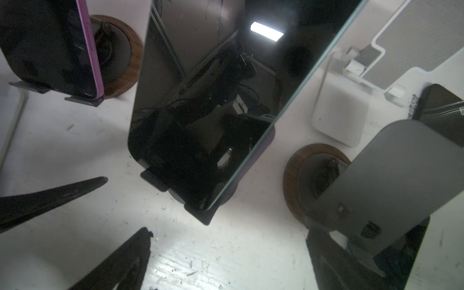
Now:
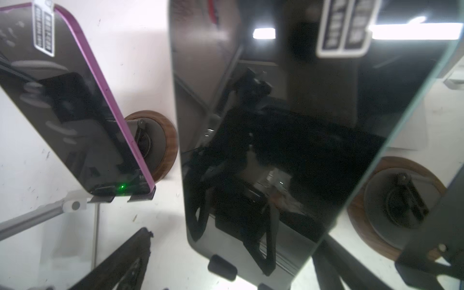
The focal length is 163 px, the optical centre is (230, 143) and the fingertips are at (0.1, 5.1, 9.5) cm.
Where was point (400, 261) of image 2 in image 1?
[307, 214]
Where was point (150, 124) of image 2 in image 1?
[117, 34]
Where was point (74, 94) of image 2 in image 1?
out of view
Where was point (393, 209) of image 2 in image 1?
[317, 185]
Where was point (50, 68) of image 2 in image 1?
out of view
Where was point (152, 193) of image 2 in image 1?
[98, 101]
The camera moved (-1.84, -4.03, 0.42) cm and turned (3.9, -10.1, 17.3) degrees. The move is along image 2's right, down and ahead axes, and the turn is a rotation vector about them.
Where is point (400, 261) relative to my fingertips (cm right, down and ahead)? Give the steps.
In image 1: (307, 214)
Lens distortion: small
Without the rotation = (307, 214) rotated by (-3.9, 10.1, -17.3) degrees = (372, 202)
Parallax in y = 202 - 261 = -59 px
Pixels from centre = 202 - 143 = 59 px
Depth = (focal length * move down - pixels from centre * move ahead) / parallax = (163 * (-4.03) - 59 * 0.42) / (-59) = (-656.89 - 24.78) / (-59) = -681.67 / (-59) = 11.6 cm
Right of the camera ≈ 12.2 cm
Down from the camera ≈ 7.9 cm
Offset = (right, down, depth) - fingertips = (12.2, 7.9, 11.6) - (0.1, 5.1, 9.5) = (12.1, 2.8, 2.1) cm
If I closed now, would that point be between the fingertips? no
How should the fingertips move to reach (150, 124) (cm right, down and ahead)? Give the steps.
In image 1: (117, 34)
Lens distortion: small, but non-square pixels can throw off triangulation
Estimated depth ≈ 20.5 cm
Right of the camera ≈ -10.1 cm
Down from the camera ≈ -2.2 cm
Offset = (right, down, depth) - fingertips = (-10.1, -2.2, 20.5) - (0.1, 5.1, 9.5) = (-10.2, -7.3, 11.0) cm
If I closed now, would that point be between the fingertips? no
